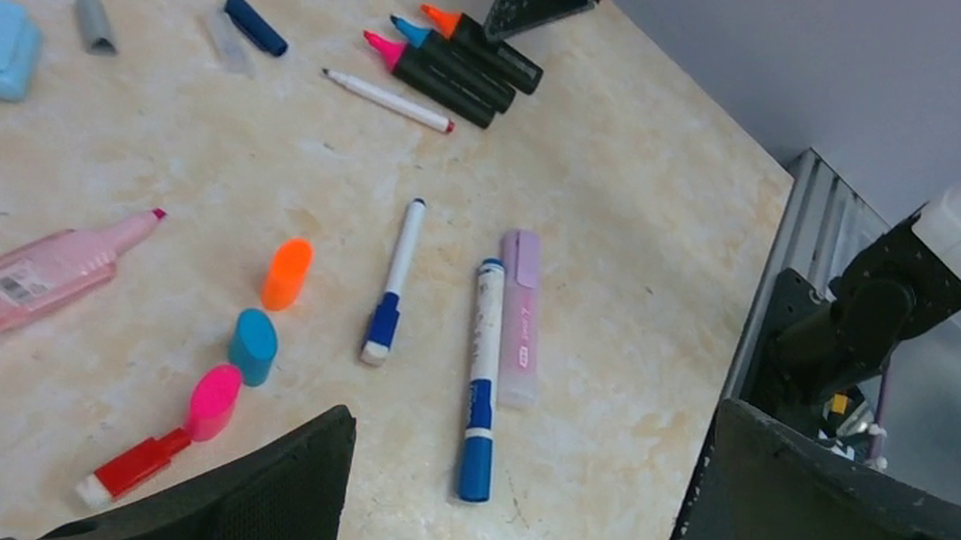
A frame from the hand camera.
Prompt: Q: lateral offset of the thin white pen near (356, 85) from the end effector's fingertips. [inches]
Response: 4.5 inches left

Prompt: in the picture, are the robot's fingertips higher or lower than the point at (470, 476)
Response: Higher

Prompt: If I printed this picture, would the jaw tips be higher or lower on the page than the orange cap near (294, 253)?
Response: Lower

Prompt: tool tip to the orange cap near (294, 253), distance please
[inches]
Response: 7.4 inches

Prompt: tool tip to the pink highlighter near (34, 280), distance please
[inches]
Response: 8.9 inches

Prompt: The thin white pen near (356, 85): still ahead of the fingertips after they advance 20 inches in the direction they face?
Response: No

